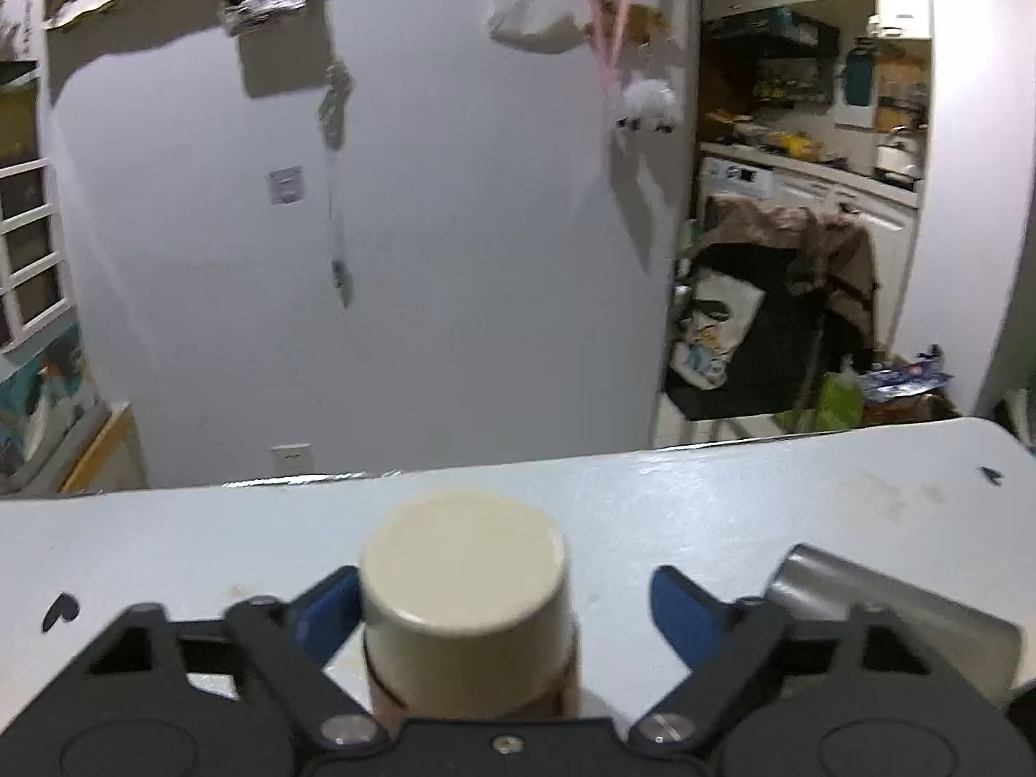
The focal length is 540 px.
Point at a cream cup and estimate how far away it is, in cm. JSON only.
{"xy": [465, 589], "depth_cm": 12.4}
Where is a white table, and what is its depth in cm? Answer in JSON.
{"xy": [792, 502], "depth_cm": 30.3}
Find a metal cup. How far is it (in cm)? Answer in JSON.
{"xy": [908, 601], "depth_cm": 15.9}
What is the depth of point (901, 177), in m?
1.319
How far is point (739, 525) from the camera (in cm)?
28.9
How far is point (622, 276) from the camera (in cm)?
91.6
